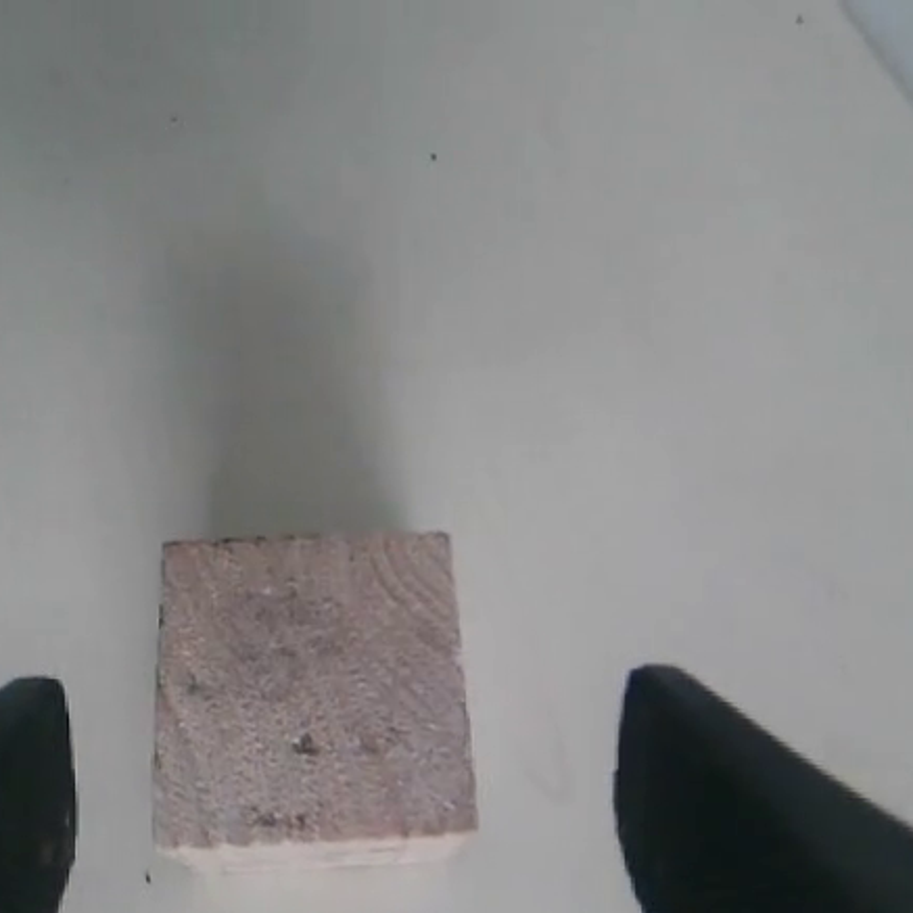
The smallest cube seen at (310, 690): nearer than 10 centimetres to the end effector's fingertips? Yes
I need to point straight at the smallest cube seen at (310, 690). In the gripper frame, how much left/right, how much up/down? Left: 0.5 centimetres / down: 2.1 centimetres
